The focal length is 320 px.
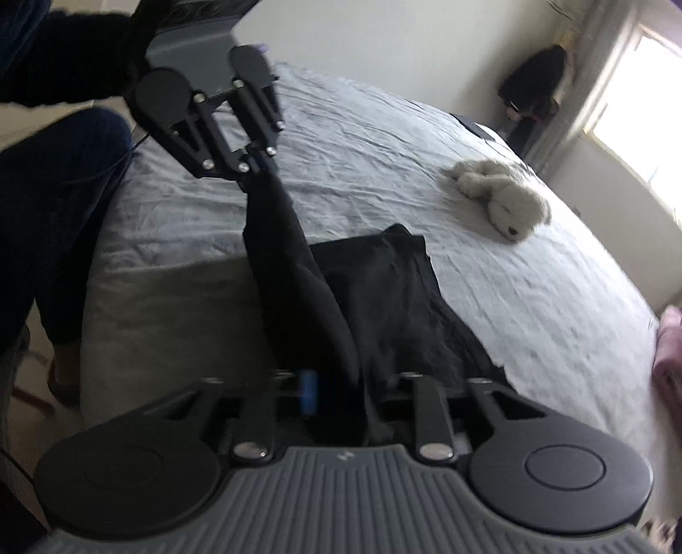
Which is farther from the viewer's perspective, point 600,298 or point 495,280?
point 600,298

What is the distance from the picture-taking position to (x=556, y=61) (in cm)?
162.8

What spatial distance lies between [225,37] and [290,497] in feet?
0.926

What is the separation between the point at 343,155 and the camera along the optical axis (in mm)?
549

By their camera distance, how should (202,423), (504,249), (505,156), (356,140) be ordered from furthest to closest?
(505,156)
(356,140)
(504,249)
(202,423)

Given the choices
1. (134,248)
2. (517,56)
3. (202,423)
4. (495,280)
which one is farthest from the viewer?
(517,56)

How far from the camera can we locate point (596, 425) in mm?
321

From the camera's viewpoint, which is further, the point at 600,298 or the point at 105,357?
the point at 600,298

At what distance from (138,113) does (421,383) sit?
21.4 cm

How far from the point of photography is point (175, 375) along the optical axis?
0.660ft

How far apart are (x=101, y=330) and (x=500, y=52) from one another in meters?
2.807

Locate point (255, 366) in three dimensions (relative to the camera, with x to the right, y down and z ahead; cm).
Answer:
(-6.8, 6.5, 23.2)

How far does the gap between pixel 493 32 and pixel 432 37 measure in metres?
0.562

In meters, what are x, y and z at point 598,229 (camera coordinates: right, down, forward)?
(2.003, -0.417, 1.856)

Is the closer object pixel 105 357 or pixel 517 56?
pixel 105 357

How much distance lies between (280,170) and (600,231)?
2541 mm

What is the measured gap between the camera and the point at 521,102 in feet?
6.349

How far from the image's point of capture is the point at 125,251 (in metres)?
0.251

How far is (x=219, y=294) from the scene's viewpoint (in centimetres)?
26.4

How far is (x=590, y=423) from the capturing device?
320 mm

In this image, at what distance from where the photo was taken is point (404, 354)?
0.278 metres

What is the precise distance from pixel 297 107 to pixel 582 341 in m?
0.799

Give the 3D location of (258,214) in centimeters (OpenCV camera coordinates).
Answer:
(-5.7, -4.6, 20.5)
